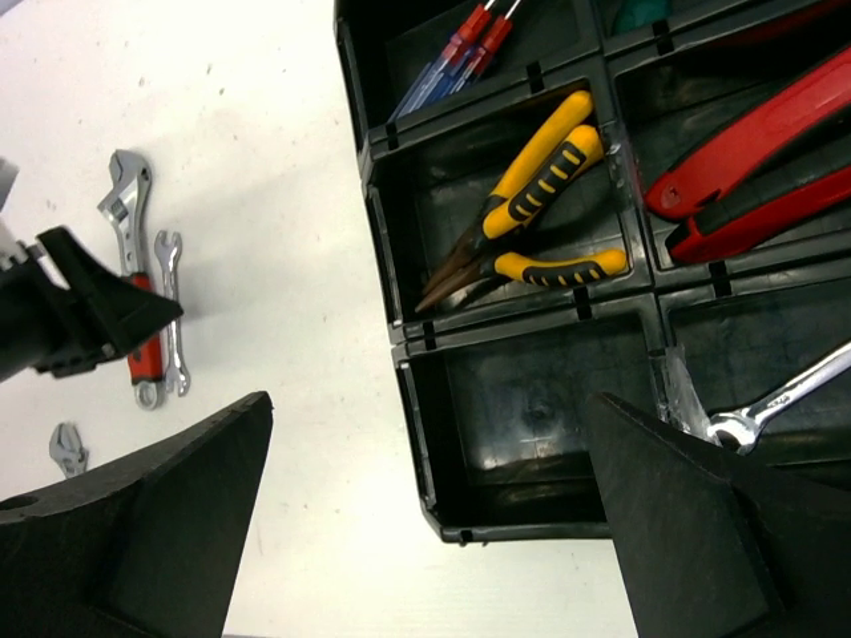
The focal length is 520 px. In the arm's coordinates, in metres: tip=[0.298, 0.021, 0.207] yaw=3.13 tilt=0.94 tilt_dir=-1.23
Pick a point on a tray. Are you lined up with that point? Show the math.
Tray: at (387, 186)
Where the gripper would land if lowered vertically: (565, 362)
Error right in the picture ≈ -0.112 m
Error up in the picture ≈ 0.121 m
Picture right, in the arm's axes = (cos(yaw), sin(yaw)) = (cos(3.13), sin(3.13)) = (-1.000, 0.012)
Picture up, in the arm's axes = (-sin(yaw), cos(yaw)) = (-0.012, -1.000)
Move = error right * picture right + error up * picture up = -0.112 * (-1.000, 0.012) + 0.121 * (-0.012, -1.000) = (0.111, -0.122) m
New position = tip + move = (0.298, 0.021) + (0.111, -0.122) = (0.409, -0.101) m
Distance to move = sqrt(0.111^2 + (-0.122)^2) = 0.165 m
Lined up (within 0.02 m)? 0.165 >= 0.02, so no
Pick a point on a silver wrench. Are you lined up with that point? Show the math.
Silver wrench: at (779, 395)
Where the gripper would land if lowered vertically: (565, 362)
Error right in the picture ≈ 0.120 m
Error up in the picture ≈ -0.017 m
Picture right, in the arm's axes = (cos(yaw), sin(yaw)) = (cos(3.13), sin(3.13)) = (-1.000, 0.012)
Picture up, in the arm's axes = (-sin(yaw), cos(yaw)) = (-0.012, -1.000)
Move = error right * picture right + error up * picture up = 0.120 * (-1.000, 0.012) + (-0.017) * (-0.012, -1.000) = (-0.120, 0.018) m
New position = tip + move = (0.298, 0.021) + (-0.120, 0.018) = (0.178, 0.039) m
Distance to move = sqrt((-0.120)^2 + 0.018^2) = 0.121 m
Lined up (within 0.02 m)? 0.121 >= 0.02, so no
